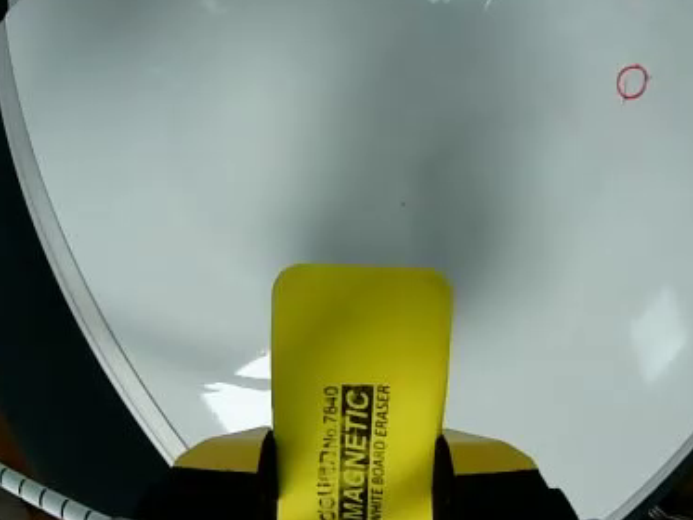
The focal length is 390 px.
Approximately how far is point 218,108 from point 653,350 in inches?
11.45

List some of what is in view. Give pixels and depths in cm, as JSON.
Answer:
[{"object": "light eraser", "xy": [359, 350], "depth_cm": 9.1}]

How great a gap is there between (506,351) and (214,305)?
0.146 meters

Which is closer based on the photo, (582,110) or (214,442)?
(214,442)

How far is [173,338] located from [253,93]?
12.7cm

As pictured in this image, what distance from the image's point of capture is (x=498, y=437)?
0.608 ft

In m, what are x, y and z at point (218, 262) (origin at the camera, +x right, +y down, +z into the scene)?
(-0.060, 0.001, 0.178)

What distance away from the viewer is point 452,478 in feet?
0.253

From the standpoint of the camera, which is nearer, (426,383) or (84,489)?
(426,383)

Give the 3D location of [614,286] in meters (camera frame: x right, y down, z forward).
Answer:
(0.153, 0.015, 0.186)

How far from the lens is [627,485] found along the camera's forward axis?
19.0 centimetres

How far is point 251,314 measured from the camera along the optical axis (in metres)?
0.179

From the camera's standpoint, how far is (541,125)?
0.601 ft

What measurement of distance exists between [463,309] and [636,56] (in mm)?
216

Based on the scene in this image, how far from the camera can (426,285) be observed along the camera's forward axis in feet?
0.313

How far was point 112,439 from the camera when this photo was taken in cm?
17.7

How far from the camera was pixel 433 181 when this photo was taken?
0.181 m
